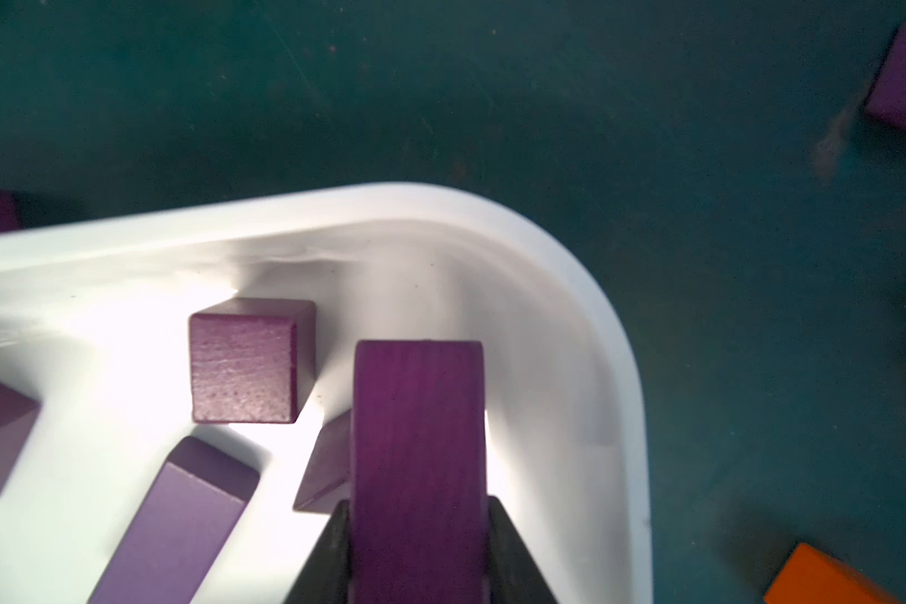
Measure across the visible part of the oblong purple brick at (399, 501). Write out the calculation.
Actual size ~ 2.9 cm
Edge pixels: (350, 501), (487, 501)
Size in the image = 487 - 350 = 137 px
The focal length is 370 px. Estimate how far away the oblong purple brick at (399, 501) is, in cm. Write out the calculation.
Depth = focal length * actual size / size in the image = 370 * 2.9 / 137 = 7.8 cm
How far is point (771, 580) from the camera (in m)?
0.164
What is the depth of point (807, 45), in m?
0.130
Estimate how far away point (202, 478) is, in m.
0.120
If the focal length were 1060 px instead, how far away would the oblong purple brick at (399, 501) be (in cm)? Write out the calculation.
Depth = focal length * actual size / size in the image = 1060 * 2.9 / 137 = 22.4 cm
